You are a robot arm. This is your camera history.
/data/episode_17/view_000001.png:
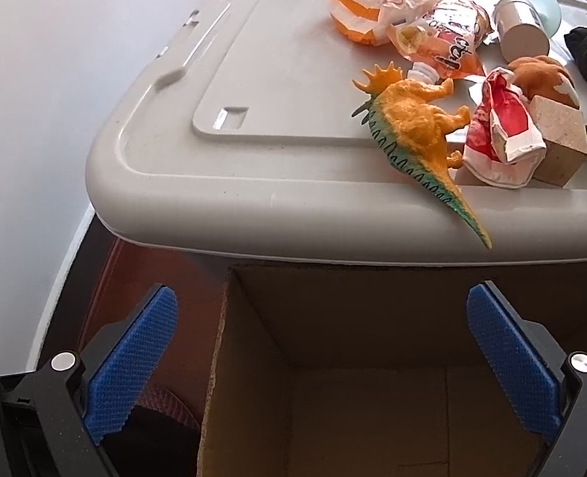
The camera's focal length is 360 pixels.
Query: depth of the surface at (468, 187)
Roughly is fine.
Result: The depth is 0.17 m.
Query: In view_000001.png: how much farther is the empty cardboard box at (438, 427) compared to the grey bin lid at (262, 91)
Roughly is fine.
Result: Approximately 0.15 m.
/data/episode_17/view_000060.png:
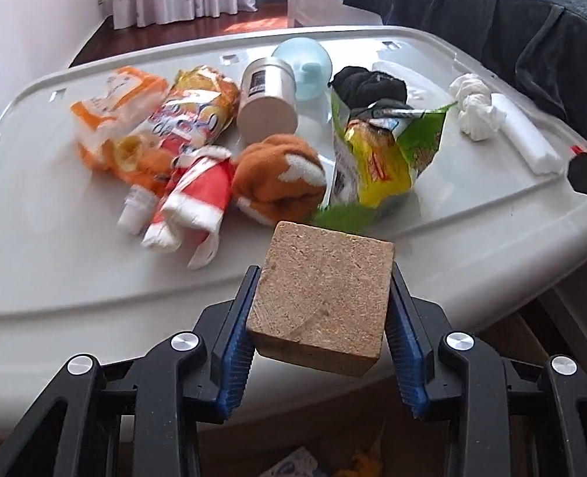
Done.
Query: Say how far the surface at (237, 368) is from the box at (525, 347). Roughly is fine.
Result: They're about 0.23 m apart.
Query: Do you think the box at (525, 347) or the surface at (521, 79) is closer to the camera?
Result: The nearer one is the box at (525, 347).
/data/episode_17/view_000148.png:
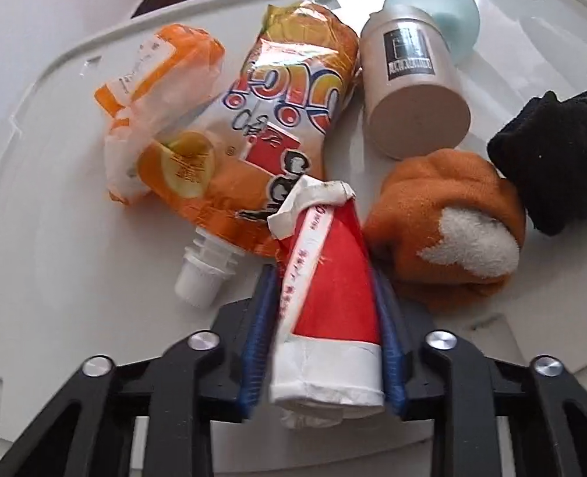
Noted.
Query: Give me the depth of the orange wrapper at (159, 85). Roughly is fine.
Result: It's roughly 0.13 m from the lens.
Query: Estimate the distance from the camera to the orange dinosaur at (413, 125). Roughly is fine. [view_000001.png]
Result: Looks like 0.16 m.
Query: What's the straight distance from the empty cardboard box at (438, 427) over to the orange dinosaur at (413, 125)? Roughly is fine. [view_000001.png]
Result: roughly 0.41 m
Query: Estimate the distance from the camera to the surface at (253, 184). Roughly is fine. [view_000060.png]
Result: That's 0.20 m.
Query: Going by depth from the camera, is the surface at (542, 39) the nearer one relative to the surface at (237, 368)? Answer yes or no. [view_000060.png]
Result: no
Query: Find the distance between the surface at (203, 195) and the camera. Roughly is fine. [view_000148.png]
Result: Looks like 0.13 m.
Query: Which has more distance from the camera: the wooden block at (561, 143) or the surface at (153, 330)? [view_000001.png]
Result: I'd go with the wooden block at (561, 143).
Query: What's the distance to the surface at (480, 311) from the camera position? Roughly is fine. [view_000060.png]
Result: It's about 0.18 m away.
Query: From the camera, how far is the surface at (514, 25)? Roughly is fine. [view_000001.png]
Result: Its depth is about 0.21 m.
